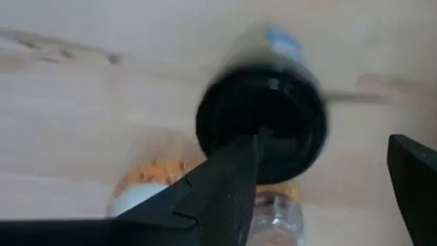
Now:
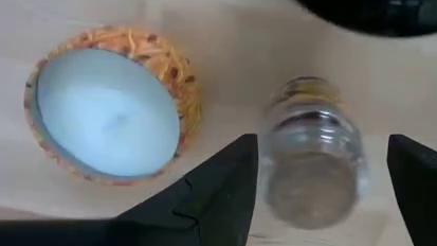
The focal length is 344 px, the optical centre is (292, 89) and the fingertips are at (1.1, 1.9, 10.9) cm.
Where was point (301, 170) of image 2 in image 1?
[262, 239]
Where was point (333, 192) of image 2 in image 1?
out of view
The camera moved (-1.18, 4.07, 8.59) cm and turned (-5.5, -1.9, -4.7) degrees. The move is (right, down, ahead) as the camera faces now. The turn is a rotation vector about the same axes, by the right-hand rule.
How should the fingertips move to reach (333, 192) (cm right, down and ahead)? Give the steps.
Match in image 1: out of view, so can't triangulate
Estimated depth ≈ 10.9 cm
Right of the camera = (x − centre x) × depth / focal length = (333 − 292) × 10.9 / 344 = 1.3 cm
Down from the camera = (y − centre y) × depth / focal length = (192 − 89) × 10.9 / 344 = 3.3 cm
From the fingertips = (right, down, depth) − fingertips = (1.3, 3.3, 10.9) − (1.1, 1.9, 10.9) = (0.2, 1.4, 0.0) cm
If I closed now, would that point be between the fingertips? maybe
